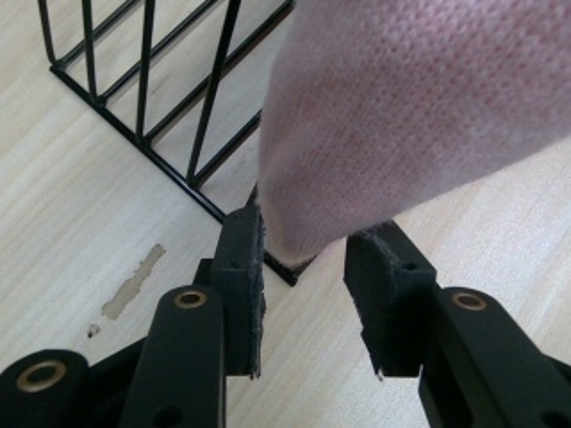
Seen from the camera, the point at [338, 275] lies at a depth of 18.0 centimeters.
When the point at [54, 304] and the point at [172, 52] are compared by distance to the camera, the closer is the point at [54, 304].
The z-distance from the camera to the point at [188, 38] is 20.4 centimeters.
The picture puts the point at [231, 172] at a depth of 18.8 centimeters.
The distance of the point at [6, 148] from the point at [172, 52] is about 9.6 centimeters.
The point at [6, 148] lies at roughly 18.5 centimeters from the camera.
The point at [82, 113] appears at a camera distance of 19.1 centimeters.
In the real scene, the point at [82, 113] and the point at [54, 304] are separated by 9.4 centimeters, point to point.
